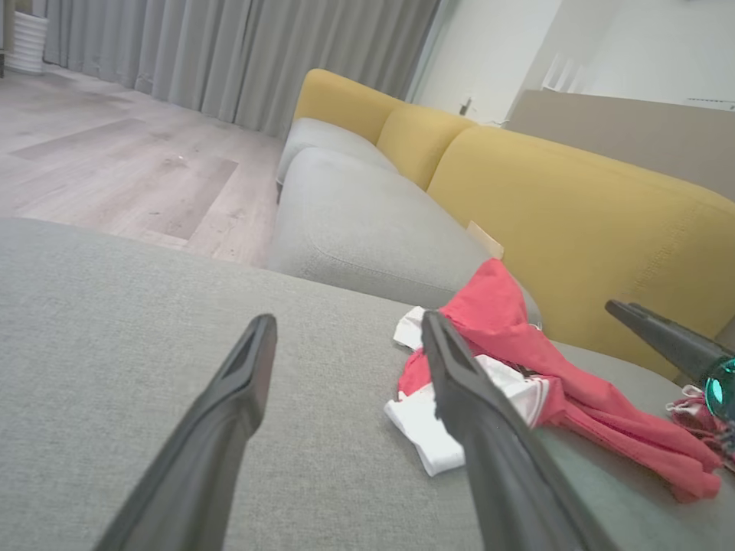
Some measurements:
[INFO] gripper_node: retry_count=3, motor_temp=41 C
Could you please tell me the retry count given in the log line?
3
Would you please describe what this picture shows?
A robot gripper reaches over a grey and yellow sofa with red and white fabric lying on it, and there is a wooden floor and grey curtains in the background.
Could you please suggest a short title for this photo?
Gripper Over a Sofa
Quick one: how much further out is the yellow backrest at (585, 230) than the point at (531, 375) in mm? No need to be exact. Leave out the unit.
512
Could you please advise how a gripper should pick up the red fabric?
Pinch a raised fold and lift gently.
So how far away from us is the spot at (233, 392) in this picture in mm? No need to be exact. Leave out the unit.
75
